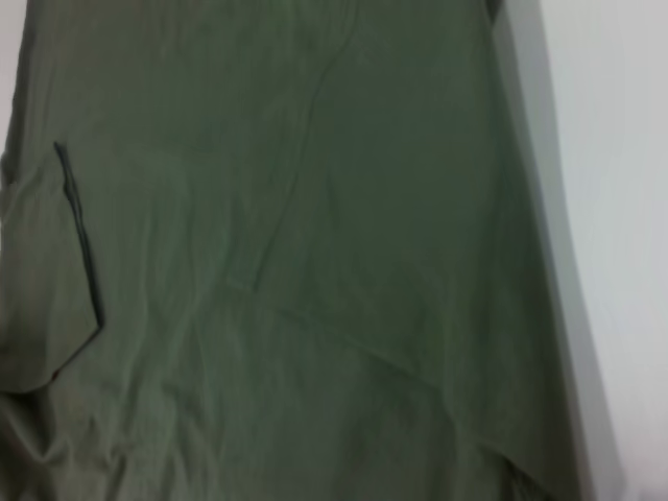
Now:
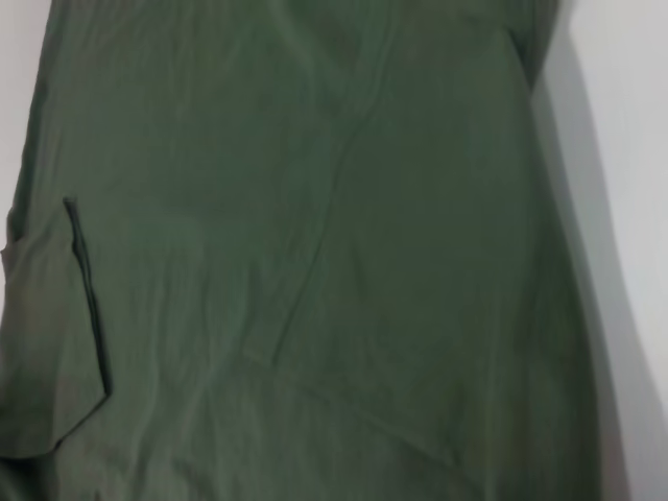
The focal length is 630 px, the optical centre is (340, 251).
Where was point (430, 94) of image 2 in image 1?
[402, 28]
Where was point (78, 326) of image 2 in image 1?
[71, 264]
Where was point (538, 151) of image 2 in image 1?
[499, 81]
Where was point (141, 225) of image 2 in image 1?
[129, 165]
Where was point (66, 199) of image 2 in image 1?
[56, 144]
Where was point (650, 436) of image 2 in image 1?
[589, 339]
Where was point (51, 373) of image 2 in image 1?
[47, 310]
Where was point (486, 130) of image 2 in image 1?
[453, 62]
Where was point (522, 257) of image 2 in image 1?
[482, 181]
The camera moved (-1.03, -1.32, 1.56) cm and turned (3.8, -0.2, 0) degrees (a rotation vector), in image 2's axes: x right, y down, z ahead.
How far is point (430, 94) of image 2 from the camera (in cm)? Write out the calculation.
In image 1: (402, 28)
Lens distortion: small
Without the rotation = (402, 28) rotated by (-3.8, 0.2, 0) degrees = (403, 74)
Disparity in x = 403 - 430 = -27 px
Pixels from centre = 403 - 340 = 63 px
Depth = (focal length × move right - pixels from centre × move ahead) / disparity = (630 × (-1.03) - 63 × 1.56) / (-27) = (-648.9 - 98.28) / (-27) = -747.18 / (-27) = 27.7 cm
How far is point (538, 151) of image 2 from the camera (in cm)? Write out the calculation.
In image 1: (499, 81)
Lens distortion: small
Without the rotation = (499, 81) rotated by (-3.8, 0.2, 0) degrees = (499, 125)
Disparity in x = 499 - 538 = -39 px
Pixels from centre = 499 - 340 = 159 px
Depth = (focal length × move right - pixels from centre × move ahead) / disparity = (630 × (-1.03) - 159 × 1.56) / (-39) = (-648.9 - 248.04) / (-39) = -896.94 / (-39) = 23.0 cm
